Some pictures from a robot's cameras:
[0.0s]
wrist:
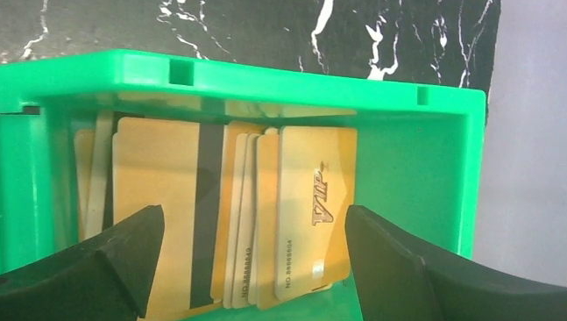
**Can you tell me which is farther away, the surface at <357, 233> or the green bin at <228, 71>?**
The surface at <357, 233>

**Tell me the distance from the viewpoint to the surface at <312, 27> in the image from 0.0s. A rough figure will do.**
21 cm

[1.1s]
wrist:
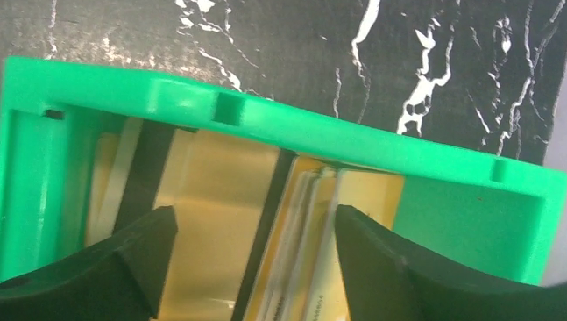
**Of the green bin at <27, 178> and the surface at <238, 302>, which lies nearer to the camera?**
The green bin at <27, 178>

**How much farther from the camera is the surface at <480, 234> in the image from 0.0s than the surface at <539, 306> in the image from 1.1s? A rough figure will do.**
25 cm

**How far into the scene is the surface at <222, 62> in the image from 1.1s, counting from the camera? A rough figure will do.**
16 cm

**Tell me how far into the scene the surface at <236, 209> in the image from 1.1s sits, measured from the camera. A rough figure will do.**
15 cm

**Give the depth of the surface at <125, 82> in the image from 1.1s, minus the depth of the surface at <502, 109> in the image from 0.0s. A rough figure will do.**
-21 cm

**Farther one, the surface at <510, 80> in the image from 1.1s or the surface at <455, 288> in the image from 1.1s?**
The surface at <510, 80> in the image from 1.1s

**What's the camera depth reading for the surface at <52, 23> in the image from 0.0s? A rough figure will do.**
15 cm

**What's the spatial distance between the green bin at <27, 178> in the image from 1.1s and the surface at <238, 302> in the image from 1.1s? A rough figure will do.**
10 cm

